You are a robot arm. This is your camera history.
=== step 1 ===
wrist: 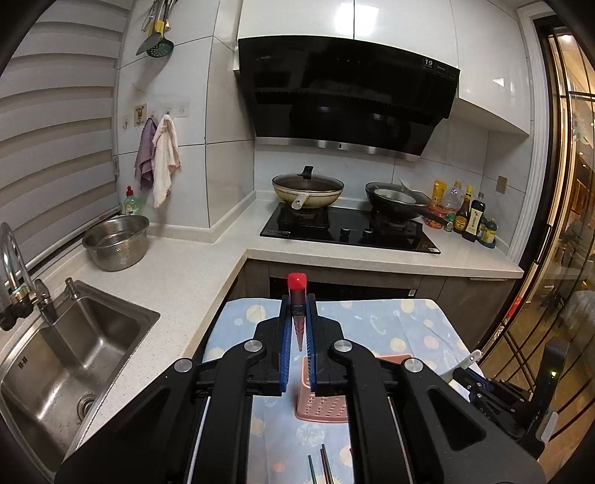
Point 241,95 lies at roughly 854 mm from the camera.
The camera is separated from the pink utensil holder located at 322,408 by 303 mm.
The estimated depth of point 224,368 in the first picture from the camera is 63 mm.
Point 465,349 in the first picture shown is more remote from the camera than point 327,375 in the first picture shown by 401 mm.
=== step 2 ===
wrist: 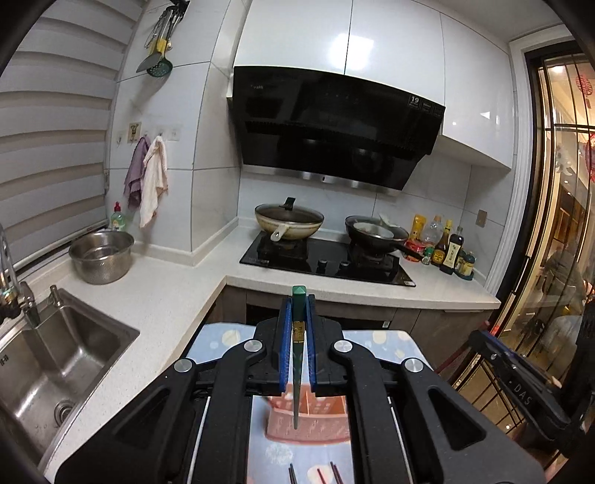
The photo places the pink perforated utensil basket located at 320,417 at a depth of 271 mm.
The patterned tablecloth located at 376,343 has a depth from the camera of 633 mm.
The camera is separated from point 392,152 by 973 mm.
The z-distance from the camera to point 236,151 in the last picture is 1102 mm.
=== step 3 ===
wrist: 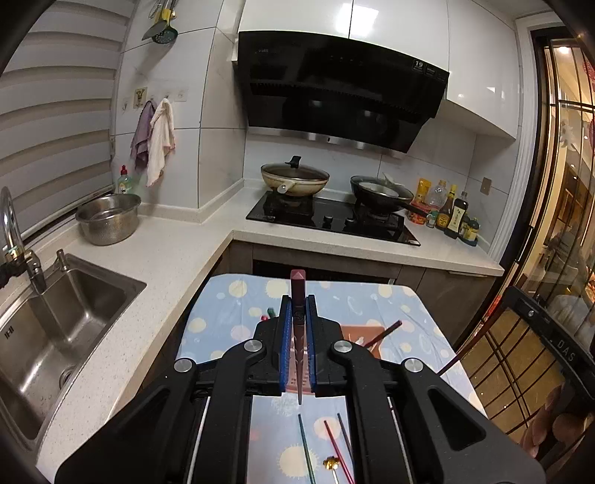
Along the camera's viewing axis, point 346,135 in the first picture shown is 1041 mm out.
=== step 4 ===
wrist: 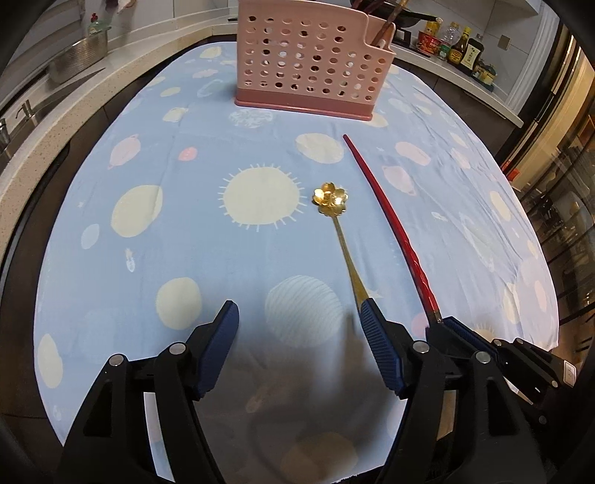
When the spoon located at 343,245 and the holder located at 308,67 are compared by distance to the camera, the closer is the spoon.
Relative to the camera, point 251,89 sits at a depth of 230 mm.
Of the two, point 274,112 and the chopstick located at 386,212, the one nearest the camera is the chopstick located at 386,212.
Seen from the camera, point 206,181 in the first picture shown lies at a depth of 712 mm.
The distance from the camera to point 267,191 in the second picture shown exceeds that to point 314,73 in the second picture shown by 587 mm.
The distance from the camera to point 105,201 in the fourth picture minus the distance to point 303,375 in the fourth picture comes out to 37 mm.
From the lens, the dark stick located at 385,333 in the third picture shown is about 301 mm away.
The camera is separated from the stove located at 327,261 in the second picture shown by 1024 mm.
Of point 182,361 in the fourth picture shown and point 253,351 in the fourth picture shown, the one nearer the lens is point 182,361 in the fourth picture shown.
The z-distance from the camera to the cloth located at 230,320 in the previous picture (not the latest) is 509 mm.
